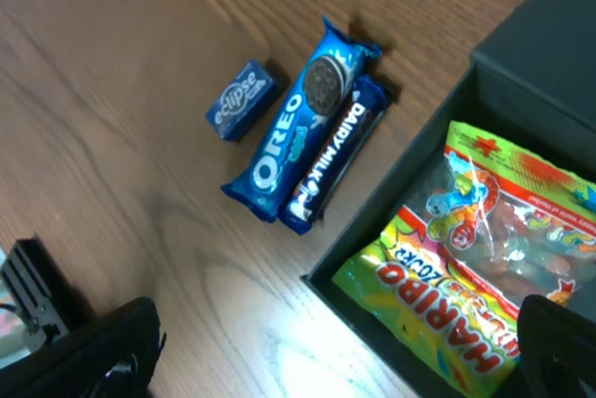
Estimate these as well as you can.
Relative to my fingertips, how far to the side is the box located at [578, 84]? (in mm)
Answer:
136 mm right
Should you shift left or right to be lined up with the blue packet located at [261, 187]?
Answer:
left
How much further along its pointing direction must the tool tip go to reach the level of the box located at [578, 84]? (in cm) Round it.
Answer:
14 cm
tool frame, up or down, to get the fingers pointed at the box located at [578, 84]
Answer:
up
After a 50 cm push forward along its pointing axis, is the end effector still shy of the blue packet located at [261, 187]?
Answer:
no
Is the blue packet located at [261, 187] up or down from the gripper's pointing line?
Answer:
down
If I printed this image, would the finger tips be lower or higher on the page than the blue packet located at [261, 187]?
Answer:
lower
